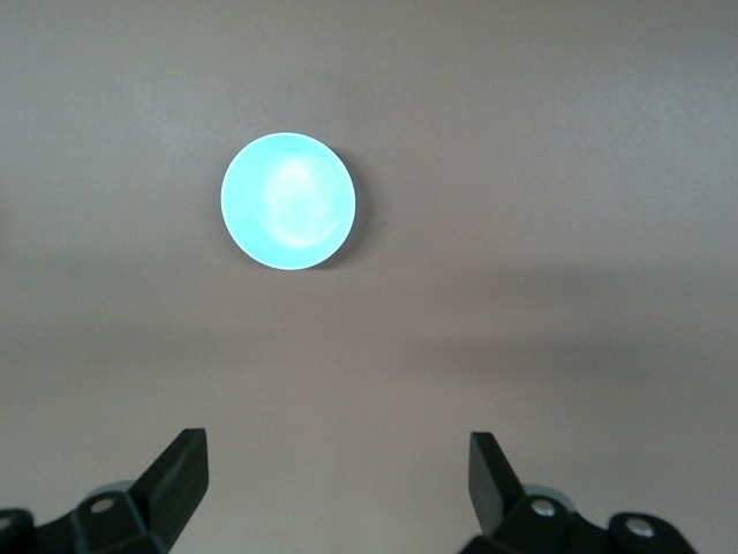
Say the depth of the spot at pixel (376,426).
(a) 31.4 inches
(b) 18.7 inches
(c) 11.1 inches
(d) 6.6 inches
(b) 18.7 inches
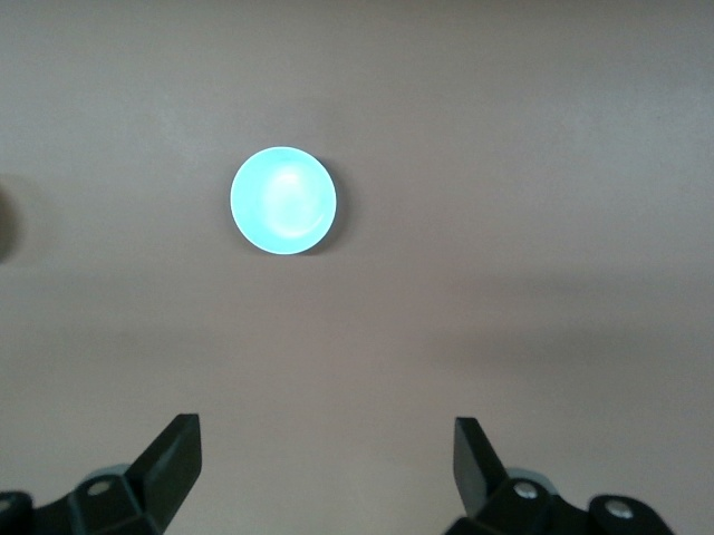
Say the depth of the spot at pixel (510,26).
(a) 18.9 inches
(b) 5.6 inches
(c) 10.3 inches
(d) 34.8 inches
(a) 18.9 inches
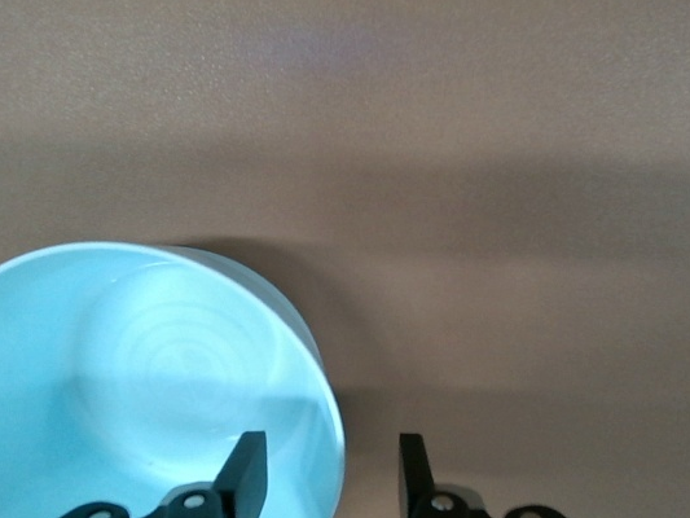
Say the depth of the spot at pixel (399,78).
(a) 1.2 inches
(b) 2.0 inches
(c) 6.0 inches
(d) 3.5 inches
(c) 6.0 inches
